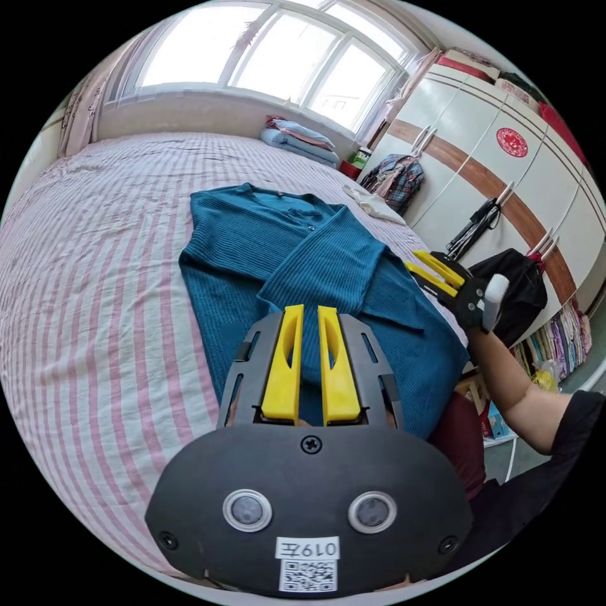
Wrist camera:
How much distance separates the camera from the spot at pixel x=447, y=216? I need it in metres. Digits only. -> 1.536
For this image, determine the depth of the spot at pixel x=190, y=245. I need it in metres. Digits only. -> 0.282
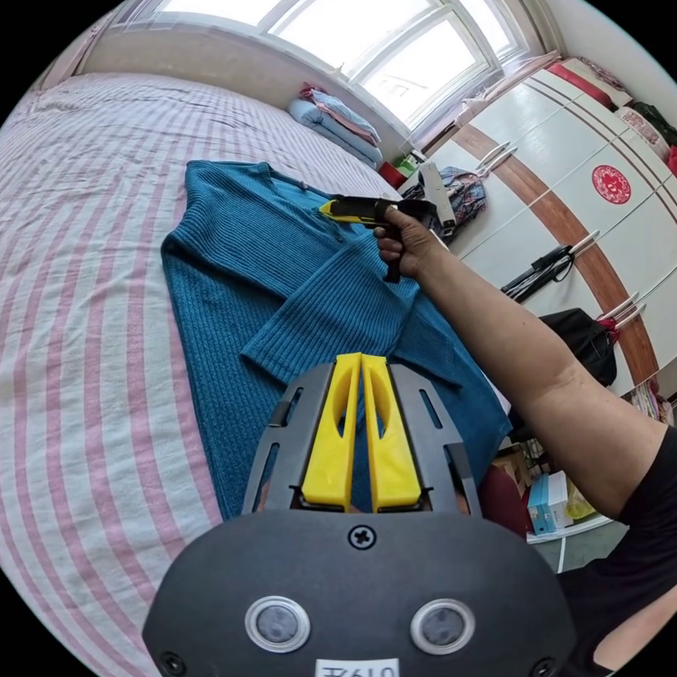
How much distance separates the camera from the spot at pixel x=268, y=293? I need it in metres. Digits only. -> 0.311
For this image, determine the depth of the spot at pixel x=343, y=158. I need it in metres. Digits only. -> 1.247
